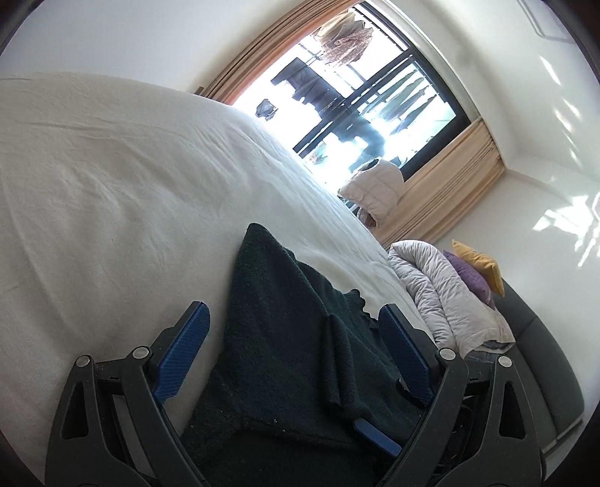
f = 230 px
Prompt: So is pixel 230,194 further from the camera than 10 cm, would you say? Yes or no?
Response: Yes

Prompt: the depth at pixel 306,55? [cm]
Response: Estimated at 243 cm.

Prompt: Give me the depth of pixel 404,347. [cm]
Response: Somewhere near 8 cm.

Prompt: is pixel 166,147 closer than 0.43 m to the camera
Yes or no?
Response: Yes

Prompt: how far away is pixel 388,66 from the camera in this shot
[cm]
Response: Approximately 179 cm.

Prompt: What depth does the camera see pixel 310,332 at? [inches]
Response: Depth: 6 in.

